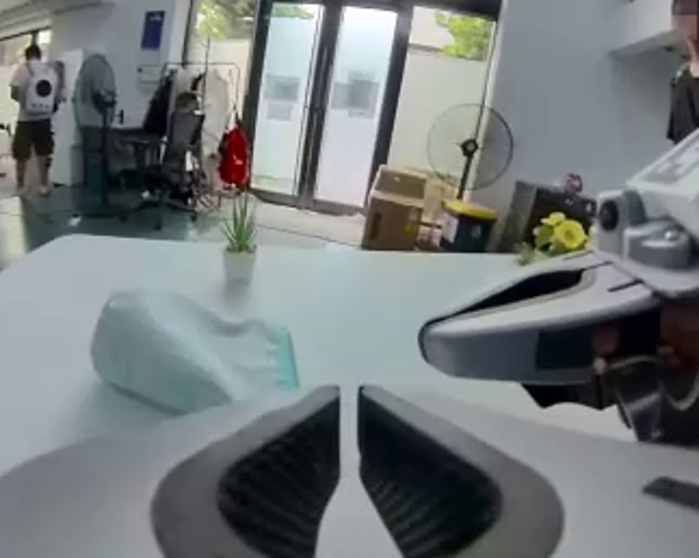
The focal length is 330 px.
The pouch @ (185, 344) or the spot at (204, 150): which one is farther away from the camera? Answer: The spot at (204, 150)
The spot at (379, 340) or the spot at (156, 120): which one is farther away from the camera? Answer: The spot at (156, 120)
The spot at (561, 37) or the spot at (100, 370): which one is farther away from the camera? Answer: The spot at (561, 37)
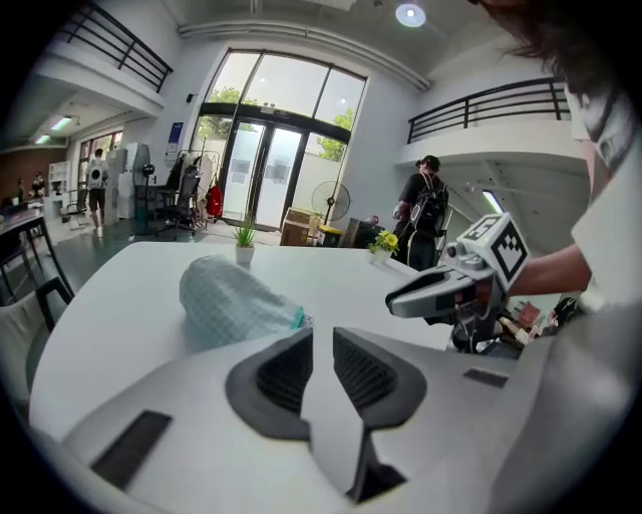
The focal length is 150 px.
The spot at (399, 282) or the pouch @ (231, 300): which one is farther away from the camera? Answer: The spot at (399, 282)
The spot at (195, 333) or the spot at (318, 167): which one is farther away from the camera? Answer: The spot at (318, 167)
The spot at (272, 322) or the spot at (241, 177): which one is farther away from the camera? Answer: The spot at (241, 177)
